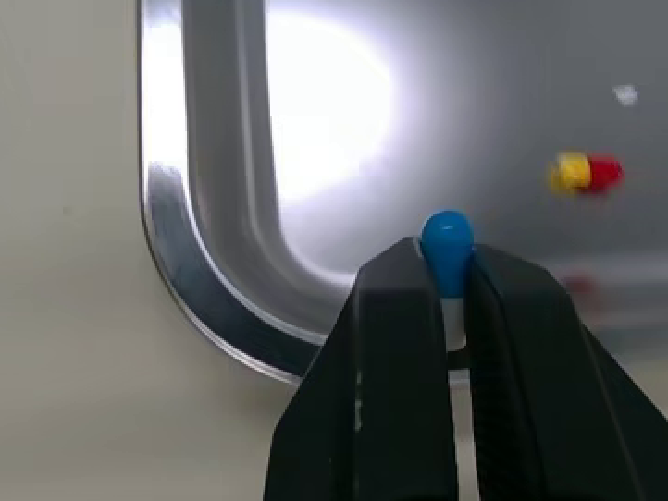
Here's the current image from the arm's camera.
Question: The red-yellow capsule seen at x=587, y=169 to the blue-white capsule seen at x=445, y=244, how far? A rough figure will do.
Answer: 10 cm

Question: Quick one: the blue-white capsule seen at x=445, y=244 or the red-yellow capsule seen at x=587, y=169, which is farther out from the camera?
Answer: the red-yellow capsule

Question: distance camera the spot at x=567, y=344
A rough figure will do.
Answer: 7 cm

Question: What's the distance from my viewpoint to the spot at x=389, y=124? A rough figure will do.
Answer: 19 cm

Question: The spot at x=557, y=370 or the spot at x=134, y=224, farther from camera?
Answer: the spot at x=134, y=224

Question: At what distance from the camera does the spot at x=213, y=87 appear? A rough figure will do.
Answer: 18 cm

Question: Depth of the spot at x=631, y=341 from the viewer? A rough figure will do.
Answer: 16 cm

